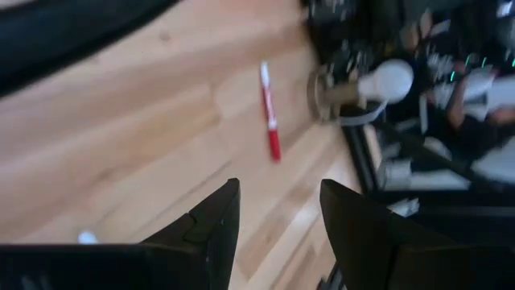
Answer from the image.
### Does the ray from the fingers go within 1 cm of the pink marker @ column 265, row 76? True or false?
false

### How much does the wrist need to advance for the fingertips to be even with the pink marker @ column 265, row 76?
around 28.0 cm

